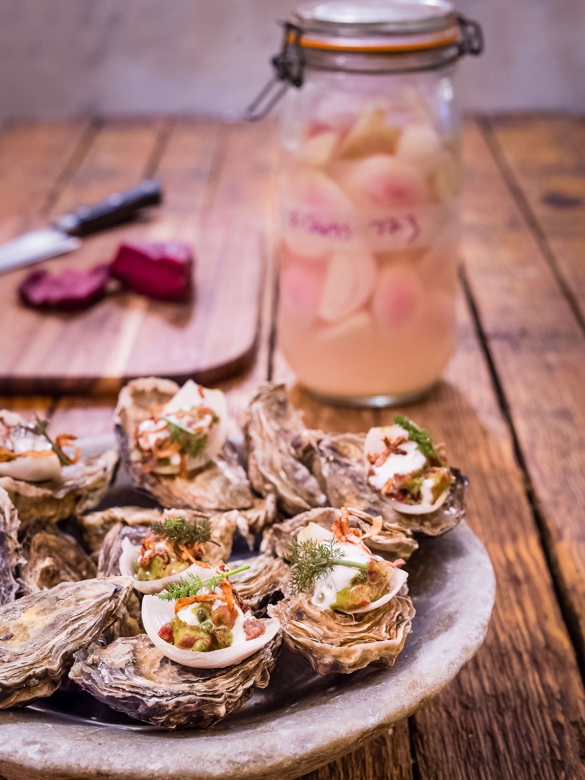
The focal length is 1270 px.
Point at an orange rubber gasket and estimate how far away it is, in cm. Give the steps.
Location: (378, 45)
Opposite edges: (289, 42), (459, 40)
Size in the image = sqrt((459 - 289)^2 + (42 - 40)^2) = 170 px
True size: about 9.8 cm
Distance from the camera = focal length * true size / size in the image = 1270 * 9.8 / 170 = 73.2 cm
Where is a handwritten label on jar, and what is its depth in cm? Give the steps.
Location: (364, 228)
Opposite edges: (283, 232), (455, 223)
Size in the image = sqrt((455 - 283)^2 + (232 - 223)^2) = 172 px
True size: about 10.4 cm
Distance from the camera = focal length * true size / size in the image = 1270 * 10.4 / 172 = 76.8 cm
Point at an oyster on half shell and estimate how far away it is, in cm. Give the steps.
Location: (169, 681)
Opposite edges: (69, 677), (264, 686)
Size in the image = sqrt((264 - 69)^2 + (686 - 677)^2) = 195 px
True size: about 8.0 cm
Distance from the camera = focal length * true size / size in the image = 1270 * 8.0 / 195 = 52.1 cm
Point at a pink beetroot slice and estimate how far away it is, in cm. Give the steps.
Location: (65, 288)
Opposite edges: (19, 293), (107, 283)
Size in the image = sqrt((107 - 19)^2 + (293 - 283)^2) = 89 px
True size: about 6.6 cm
Distance from the camera = focal length * true size / size in the image = 1270 * 6.6 / 89 = 94.2 cm
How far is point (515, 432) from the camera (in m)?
0.824
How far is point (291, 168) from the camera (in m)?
0.780
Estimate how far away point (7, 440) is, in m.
0.607
